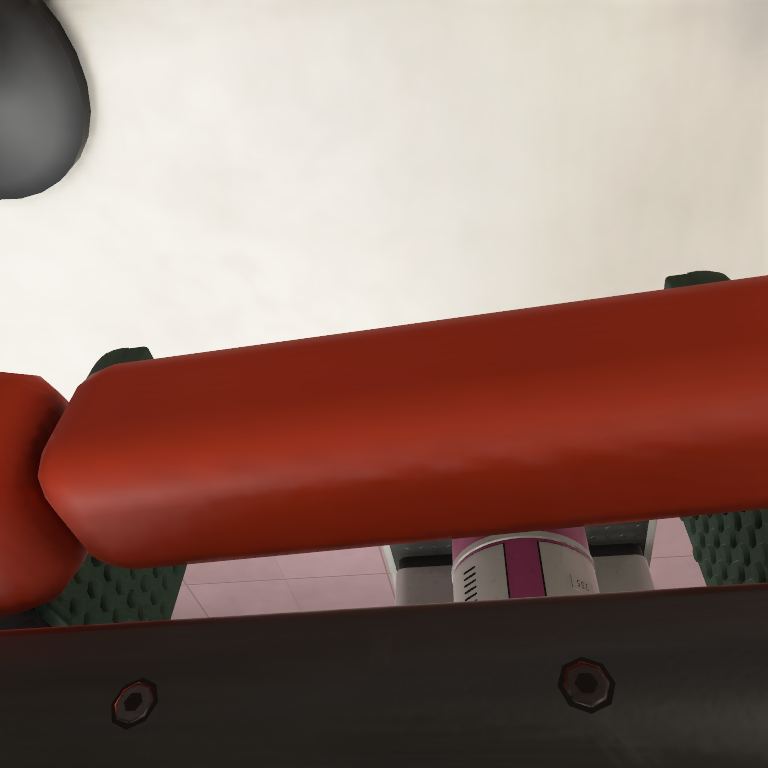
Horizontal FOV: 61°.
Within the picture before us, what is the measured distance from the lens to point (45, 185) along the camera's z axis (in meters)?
0.311

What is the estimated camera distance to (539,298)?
13.85 inches

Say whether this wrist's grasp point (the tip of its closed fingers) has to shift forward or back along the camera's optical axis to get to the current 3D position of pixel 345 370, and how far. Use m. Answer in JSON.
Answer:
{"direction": "back", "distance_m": 0.061}

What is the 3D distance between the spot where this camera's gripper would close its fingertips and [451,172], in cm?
20.4

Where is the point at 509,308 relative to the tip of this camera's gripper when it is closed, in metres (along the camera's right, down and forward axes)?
(0.064, -0.042, 0.226)

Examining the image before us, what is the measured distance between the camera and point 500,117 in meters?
0.289

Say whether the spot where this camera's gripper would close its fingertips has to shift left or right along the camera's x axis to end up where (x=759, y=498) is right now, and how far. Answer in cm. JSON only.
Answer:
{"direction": "right", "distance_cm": 3.4}

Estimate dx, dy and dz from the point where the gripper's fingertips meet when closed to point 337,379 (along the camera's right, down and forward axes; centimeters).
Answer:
(-0.9, -0.1, -6.2)

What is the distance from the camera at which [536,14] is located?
26.2cm

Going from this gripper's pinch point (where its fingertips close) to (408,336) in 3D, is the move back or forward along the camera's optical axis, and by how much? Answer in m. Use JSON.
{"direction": "back", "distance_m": 0.059}

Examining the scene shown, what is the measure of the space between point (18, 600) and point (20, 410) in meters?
0.022

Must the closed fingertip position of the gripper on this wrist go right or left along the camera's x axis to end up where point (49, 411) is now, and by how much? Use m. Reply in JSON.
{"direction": "left", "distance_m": 0.045}

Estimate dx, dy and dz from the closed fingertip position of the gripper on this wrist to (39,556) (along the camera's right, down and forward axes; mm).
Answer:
(-44, 19, -57)

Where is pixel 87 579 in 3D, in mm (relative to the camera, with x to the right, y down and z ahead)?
(-46, 30, 101)

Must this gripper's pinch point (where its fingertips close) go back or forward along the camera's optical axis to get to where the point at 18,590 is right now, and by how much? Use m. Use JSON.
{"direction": "back", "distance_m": 0.057}

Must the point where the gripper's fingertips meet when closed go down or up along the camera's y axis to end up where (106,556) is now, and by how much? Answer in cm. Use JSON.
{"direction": "down", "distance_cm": 1.9}

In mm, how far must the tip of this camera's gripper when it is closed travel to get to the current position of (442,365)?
64

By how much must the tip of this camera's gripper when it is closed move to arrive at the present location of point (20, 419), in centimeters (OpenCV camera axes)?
(-4.6, 0.3, -5.6)
